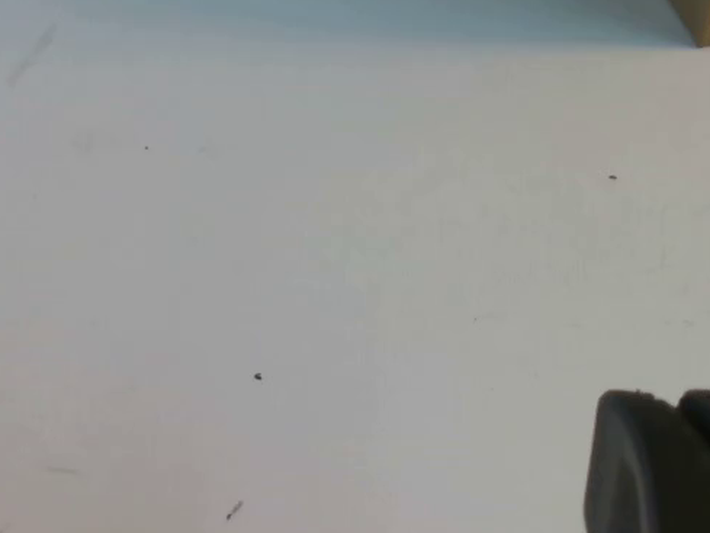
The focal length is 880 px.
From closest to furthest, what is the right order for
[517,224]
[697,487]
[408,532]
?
[697,487], [408,532], [517,224]

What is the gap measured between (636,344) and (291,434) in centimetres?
11.6

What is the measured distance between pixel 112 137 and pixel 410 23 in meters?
0.169

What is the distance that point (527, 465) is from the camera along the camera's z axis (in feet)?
0.845

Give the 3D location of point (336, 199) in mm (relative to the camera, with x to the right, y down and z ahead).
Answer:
(-8, -27, 356)

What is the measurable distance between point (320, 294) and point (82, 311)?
0.087m

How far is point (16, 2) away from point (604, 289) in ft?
1.259

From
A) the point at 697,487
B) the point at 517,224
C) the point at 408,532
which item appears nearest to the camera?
the point at 697,487

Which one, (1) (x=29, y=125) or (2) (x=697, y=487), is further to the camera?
(1) (x=29, y=125)

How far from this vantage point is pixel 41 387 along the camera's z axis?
0.291m

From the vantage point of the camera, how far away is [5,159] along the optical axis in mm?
392

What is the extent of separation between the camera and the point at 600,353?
288 mm

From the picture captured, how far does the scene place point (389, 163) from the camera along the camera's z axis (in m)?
0.373

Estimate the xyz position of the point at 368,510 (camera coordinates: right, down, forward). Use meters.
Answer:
(0.004, 0.069, 0.250)

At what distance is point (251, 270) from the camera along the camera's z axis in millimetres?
327

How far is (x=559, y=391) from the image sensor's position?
27.7 cm

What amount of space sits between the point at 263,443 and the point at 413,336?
0.064m

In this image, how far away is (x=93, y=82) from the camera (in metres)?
0.437

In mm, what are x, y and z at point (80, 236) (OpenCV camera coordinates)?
(-109, -12, 348)

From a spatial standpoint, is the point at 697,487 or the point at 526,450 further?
the point at 526,450

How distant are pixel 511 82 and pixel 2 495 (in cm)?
28.3

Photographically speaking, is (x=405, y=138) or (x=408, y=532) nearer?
(x=408, y=532)

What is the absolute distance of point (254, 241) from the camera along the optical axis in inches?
13.34
